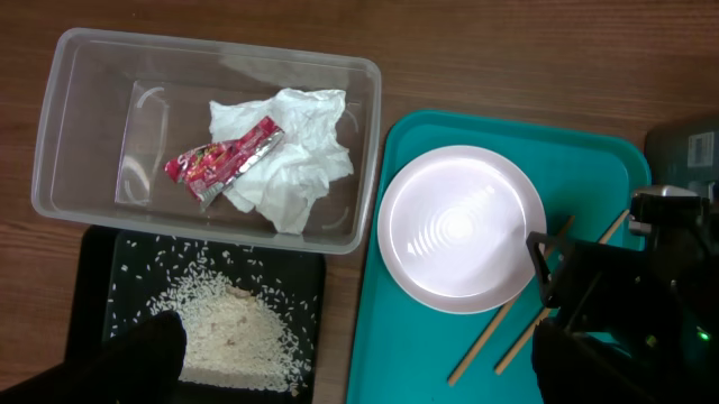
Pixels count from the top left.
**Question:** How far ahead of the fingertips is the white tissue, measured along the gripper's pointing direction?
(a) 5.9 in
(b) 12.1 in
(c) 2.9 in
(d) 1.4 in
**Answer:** (b)

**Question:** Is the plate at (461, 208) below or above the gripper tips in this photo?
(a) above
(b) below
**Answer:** (a)

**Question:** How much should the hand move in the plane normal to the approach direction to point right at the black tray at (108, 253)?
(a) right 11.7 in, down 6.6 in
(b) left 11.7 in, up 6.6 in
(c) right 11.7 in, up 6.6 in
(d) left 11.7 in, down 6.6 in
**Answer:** (d)

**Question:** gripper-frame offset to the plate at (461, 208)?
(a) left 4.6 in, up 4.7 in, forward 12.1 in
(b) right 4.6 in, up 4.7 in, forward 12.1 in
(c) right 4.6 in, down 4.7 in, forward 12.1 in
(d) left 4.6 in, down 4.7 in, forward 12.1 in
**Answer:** (c)

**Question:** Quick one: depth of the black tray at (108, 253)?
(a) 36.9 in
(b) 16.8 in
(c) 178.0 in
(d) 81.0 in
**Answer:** (b)

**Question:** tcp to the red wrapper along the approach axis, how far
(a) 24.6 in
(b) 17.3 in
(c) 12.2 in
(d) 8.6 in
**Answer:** (c)

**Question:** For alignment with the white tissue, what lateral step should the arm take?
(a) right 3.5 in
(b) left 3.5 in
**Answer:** (b)

